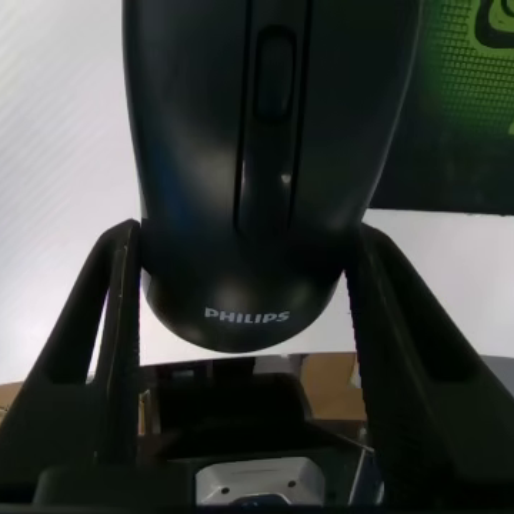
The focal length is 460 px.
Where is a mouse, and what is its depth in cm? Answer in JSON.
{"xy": [267, 79], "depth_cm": 8.6}
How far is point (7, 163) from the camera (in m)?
0.243
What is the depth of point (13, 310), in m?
0.285
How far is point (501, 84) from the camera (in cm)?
26.6
